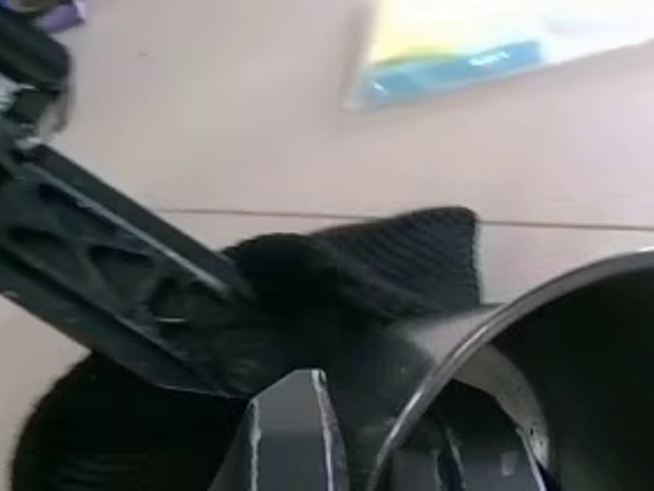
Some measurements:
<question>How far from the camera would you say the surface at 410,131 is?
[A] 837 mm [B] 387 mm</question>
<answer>B</answer>
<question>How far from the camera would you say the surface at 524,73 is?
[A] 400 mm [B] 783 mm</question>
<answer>A</answer>
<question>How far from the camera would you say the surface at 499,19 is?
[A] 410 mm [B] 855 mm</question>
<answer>A</answer>
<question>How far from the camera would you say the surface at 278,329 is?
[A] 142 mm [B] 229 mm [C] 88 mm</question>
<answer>A</answer>
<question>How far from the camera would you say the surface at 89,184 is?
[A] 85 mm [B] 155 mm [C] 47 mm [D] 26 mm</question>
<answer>B</answer>
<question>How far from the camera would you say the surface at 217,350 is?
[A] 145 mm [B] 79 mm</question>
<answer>A</answer>
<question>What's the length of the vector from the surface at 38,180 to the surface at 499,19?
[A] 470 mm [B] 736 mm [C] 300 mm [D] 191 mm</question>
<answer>C</answer>
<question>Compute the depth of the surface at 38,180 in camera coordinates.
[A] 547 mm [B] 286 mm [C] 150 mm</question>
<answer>C</answer>
